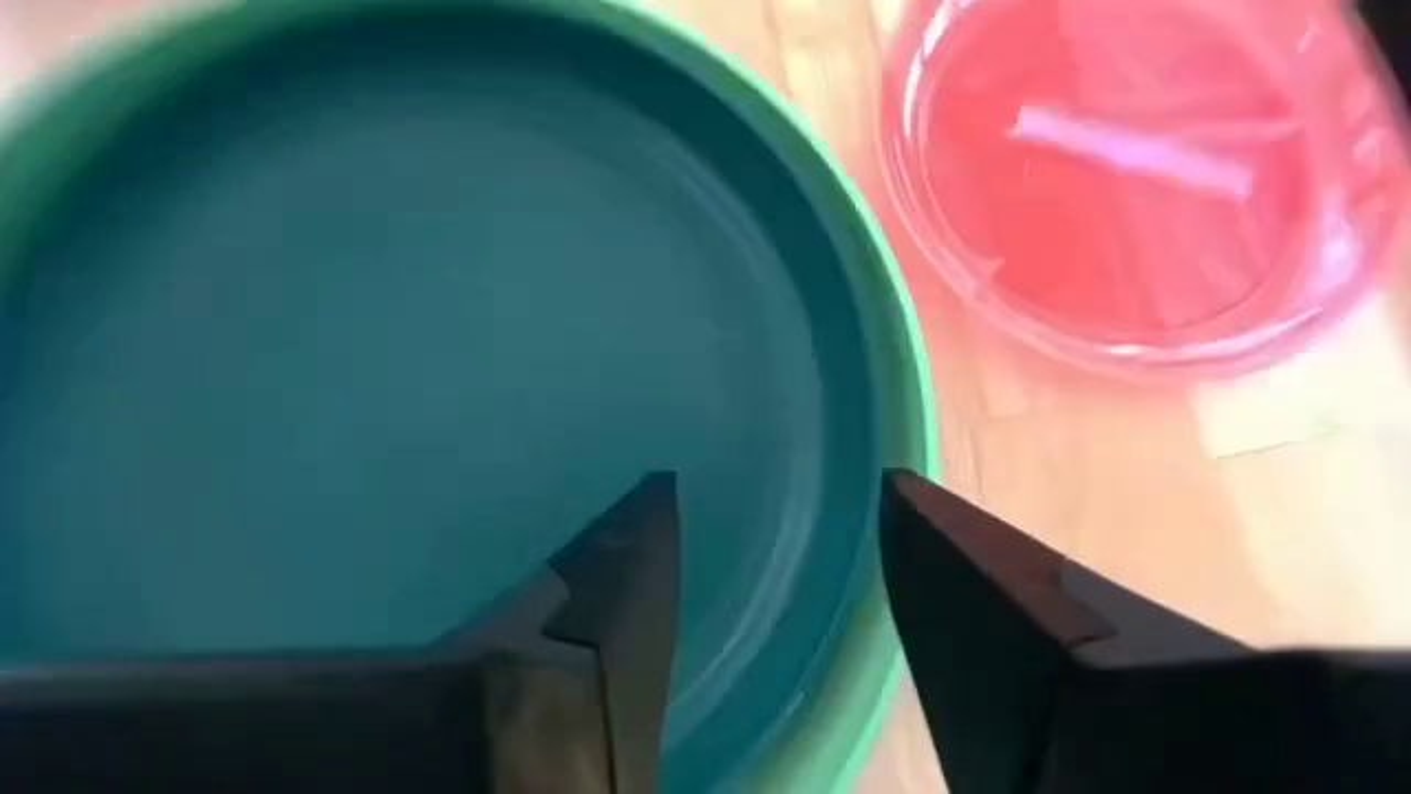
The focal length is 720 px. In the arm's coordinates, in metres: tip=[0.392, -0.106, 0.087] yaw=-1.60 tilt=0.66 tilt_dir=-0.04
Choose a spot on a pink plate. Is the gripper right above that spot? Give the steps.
Pink plate: pixel (1125, 179)
Spot straight below the gripper: (751, 550)
Gap right in the image ≈ 0.122 m
Gap up in the image ≈ 0.117 m
Image right, in the arm's axes = (cos(yaw), sin(yaw)) = (cos(-1.60), sin(-1.60)) = (-0.029, -1.000)
Image up, in the arm's axes = (-sin(yaw), cos(yaw)) = (1.000, -0.029)
Move = gap right * image right + gap up * image up = 0.122 * (-0.029, -1.000) + 0.117 * (1.000, -0.029) = (0.113, -0.125) m
Target = tip + move = (0.392, -0.106) + (0.113, -0.125) = (0.505, -0.231) m
Length of the move = sqrt(0.113^2 + (-0.125)^2) = 0.169 m
Lined up (within 0.02 m)? 0.169 >= 0.02, so no
